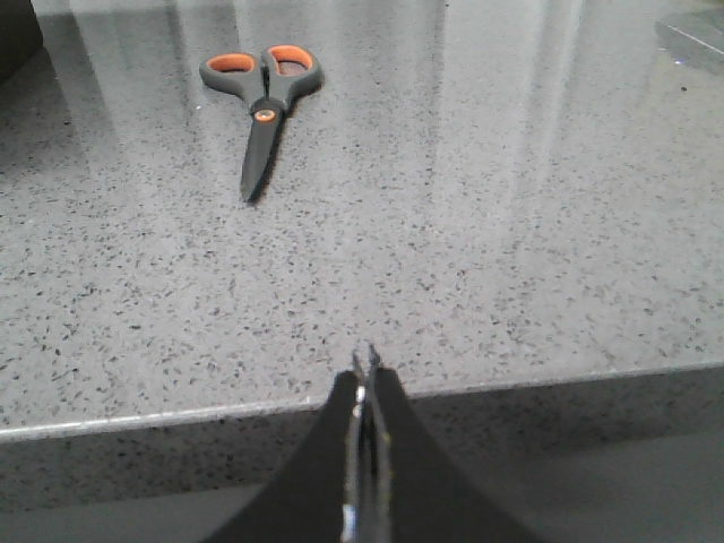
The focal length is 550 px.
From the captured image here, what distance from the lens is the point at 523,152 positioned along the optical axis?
11.39 inches

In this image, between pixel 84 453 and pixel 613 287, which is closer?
pixel 84 453

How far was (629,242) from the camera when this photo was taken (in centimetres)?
22.6

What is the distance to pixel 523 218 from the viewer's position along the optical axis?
24.0 centimetres

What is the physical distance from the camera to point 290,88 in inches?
13.32

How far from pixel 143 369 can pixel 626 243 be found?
18.7cm

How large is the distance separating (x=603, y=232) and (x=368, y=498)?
6.79 inches

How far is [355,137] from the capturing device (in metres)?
0.306

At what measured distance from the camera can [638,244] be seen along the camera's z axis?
0.225 m

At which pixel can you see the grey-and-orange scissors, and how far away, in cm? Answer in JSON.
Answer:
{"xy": [260, 102], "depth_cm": 32.2}

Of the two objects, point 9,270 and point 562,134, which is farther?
point 562,134

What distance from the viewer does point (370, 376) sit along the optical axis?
11.1 centimetres

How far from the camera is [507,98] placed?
1.137 ft

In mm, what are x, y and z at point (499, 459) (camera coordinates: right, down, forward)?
(43, 65, 182)

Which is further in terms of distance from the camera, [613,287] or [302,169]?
[302,169]

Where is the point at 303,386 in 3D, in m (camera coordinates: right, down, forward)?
(-0.019, 0.038, 0.168)

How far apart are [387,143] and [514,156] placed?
2.63 inches

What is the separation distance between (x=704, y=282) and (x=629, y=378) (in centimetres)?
6.2
